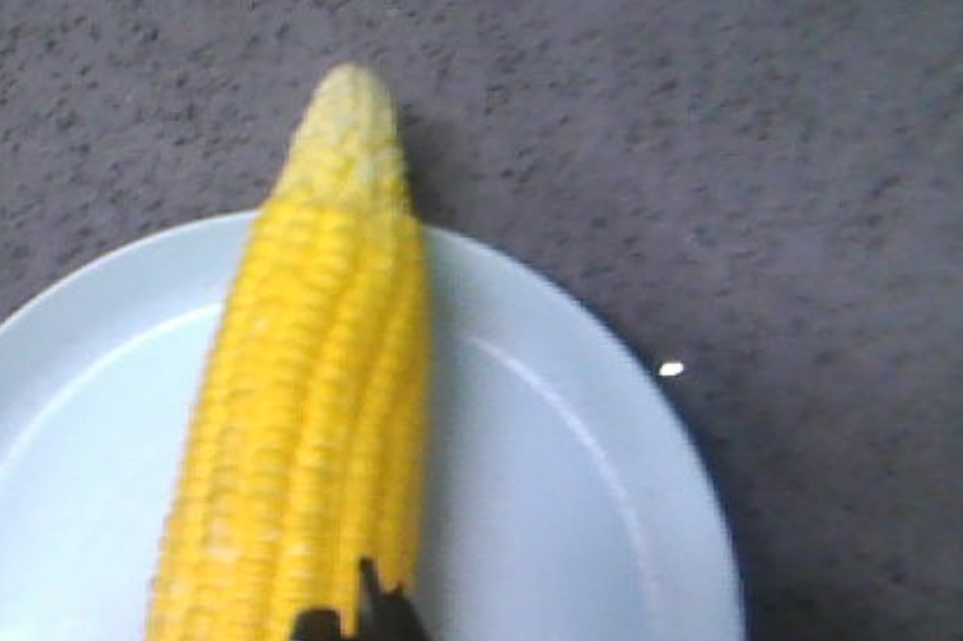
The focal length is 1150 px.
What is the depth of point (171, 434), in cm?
26.2
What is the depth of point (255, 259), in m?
0.223
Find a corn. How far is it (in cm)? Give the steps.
Position in the image: (297, 485)
Edge pixels: (183, 464), (419, 520)
Apparent size = √((419 − 183)² + (520 − 464)²) = 243 px
Physical size ≈ 4.6 cm
Distance from the camera = focal length × physical size ÷ apparent size = 1150 × 4.6 ÷ 243 = 21.8 cm
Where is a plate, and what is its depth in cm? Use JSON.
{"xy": [577, 574], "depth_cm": 23.7}
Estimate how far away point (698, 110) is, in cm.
26.6
